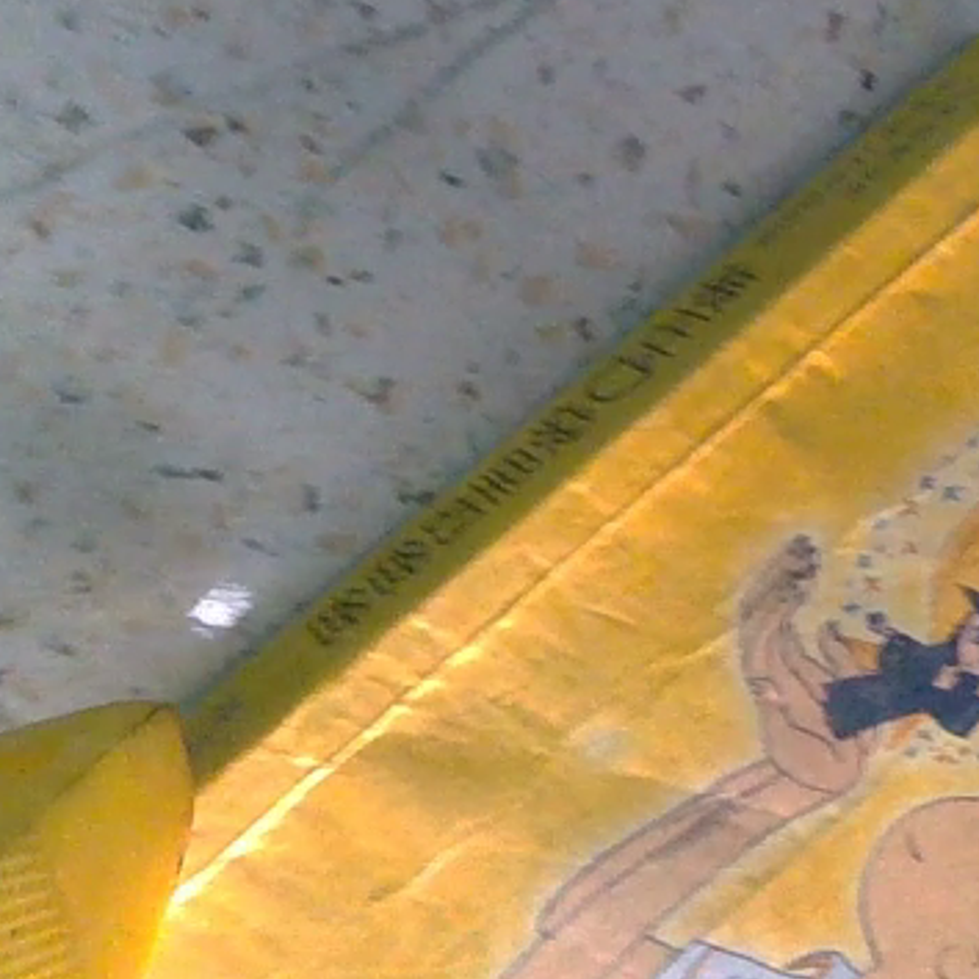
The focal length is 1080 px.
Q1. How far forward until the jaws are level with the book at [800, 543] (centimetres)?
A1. ~2.6 cm

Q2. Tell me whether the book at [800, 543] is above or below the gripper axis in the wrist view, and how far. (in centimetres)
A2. Up 0.6 cm

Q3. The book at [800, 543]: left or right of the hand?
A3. Right

